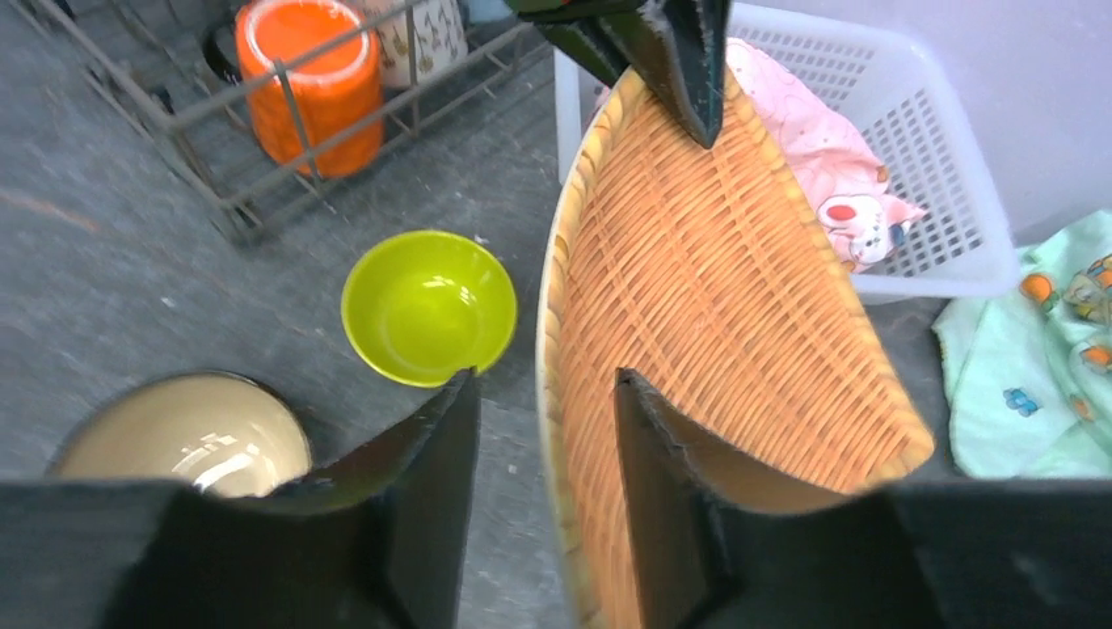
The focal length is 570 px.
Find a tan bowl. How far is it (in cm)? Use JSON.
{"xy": [198, 429], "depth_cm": 33.7}
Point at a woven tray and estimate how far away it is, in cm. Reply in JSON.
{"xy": [696, 291], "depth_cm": 23.7}
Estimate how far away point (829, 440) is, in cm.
25.6
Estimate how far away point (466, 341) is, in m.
0.413
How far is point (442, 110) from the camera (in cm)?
50.3
